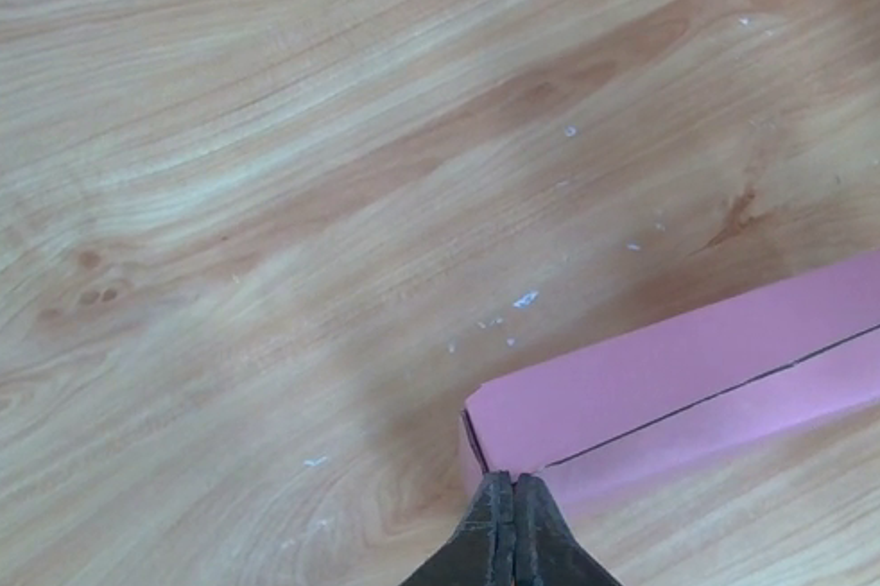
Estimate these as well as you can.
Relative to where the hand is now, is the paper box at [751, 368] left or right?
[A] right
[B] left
[A] right
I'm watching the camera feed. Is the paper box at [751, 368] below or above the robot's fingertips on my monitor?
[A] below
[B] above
[B] above
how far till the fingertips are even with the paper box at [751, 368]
2.5 cm
